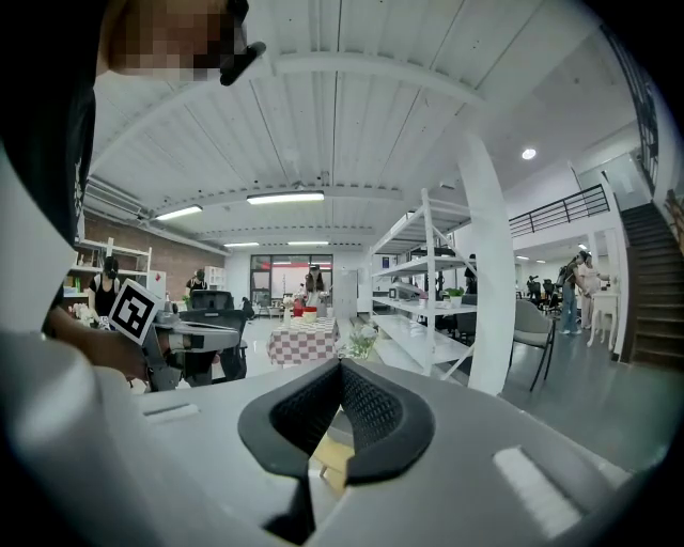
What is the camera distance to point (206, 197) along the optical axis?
2325 millimetres

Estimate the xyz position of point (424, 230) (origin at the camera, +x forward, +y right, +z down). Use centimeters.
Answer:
(170.1, 95.3, -54.6)

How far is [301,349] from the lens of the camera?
1513 mm

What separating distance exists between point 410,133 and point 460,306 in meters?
1.90

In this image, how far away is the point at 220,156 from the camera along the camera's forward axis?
1.51 metres

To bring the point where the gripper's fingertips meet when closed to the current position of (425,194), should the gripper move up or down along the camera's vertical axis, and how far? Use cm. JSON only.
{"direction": "up", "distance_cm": 72.0}

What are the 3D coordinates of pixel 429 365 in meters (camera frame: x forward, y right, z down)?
(1.068, 0.672, 0.685)

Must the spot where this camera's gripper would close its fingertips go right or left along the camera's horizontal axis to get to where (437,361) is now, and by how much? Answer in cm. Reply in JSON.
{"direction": "right", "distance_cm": 78.1}

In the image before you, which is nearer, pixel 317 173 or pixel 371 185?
pixel 317 173

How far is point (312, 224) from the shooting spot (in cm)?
417.7

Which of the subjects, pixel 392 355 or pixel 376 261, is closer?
pixel 392 355

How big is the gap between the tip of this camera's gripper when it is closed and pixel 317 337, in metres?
1.53

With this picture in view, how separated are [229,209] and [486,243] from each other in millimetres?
4274

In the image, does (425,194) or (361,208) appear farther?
(361,208)

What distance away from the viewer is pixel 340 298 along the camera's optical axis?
519.4cm

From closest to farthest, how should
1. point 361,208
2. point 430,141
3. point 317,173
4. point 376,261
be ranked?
point 430,141 < point 317,173 < point 361,208 < point 376,261

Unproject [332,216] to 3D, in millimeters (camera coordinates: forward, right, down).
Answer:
(3691, -222, -1459)

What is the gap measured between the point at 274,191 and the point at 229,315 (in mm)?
2278

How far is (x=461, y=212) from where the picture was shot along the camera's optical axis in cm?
119.8

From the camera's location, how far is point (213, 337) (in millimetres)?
190

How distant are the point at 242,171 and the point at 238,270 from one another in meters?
3.77

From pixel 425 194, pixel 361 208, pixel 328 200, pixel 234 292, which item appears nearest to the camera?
pixel 425 194

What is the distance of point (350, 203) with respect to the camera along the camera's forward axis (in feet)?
10.11

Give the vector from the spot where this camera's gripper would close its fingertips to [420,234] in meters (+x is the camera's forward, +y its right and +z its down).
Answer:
(1.753, 0.984, -0.590)

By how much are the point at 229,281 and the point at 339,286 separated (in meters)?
3.73

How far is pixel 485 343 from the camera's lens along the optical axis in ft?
3.17

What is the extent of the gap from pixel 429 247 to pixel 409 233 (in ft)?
2.56
